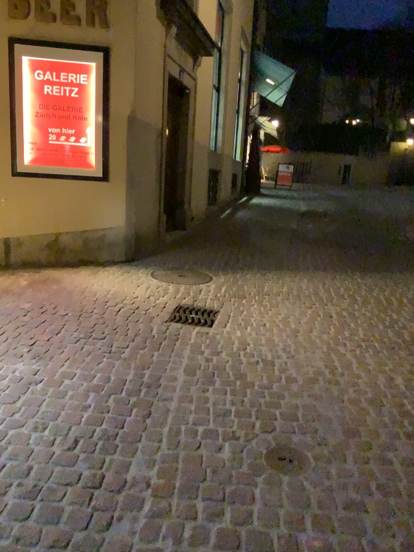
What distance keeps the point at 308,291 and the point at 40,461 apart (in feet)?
11.3

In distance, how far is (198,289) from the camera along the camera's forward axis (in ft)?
15.5

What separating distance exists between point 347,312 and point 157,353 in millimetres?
1926

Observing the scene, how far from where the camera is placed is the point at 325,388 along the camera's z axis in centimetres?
273

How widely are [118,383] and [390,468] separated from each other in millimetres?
1475

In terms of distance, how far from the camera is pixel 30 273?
192 inches

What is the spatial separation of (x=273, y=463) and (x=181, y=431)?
0.48m

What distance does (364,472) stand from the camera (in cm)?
200

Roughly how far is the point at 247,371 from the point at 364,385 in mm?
710

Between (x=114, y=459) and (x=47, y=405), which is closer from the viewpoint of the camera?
(x=114, y=459)

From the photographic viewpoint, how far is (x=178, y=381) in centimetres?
274

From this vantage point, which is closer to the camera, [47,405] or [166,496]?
[166,496]

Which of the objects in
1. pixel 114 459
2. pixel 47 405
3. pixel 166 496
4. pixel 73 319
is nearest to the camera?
pixel 166 496

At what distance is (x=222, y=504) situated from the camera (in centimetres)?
177

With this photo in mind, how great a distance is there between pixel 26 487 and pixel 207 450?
2.54 ft

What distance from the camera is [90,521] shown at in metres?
1.64

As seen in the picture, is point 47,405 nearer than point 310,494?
No

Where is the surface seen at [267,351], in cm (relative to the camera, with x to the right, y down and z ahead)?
(44, 58, 326)

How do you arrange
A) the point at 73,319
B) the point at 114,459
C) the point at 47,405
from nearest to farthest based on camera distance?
the point at 114,459 → the point at 47,405 → the point at 73,319

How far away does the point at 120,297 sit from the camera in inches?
168

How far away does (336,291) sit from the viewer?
4832 millimetres

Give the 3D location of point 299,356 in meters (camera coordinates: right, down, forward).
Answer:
(0.65, 0.60, 3.19)

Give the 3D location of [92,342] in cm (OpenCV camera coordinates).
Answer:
(-79, 51, 319)
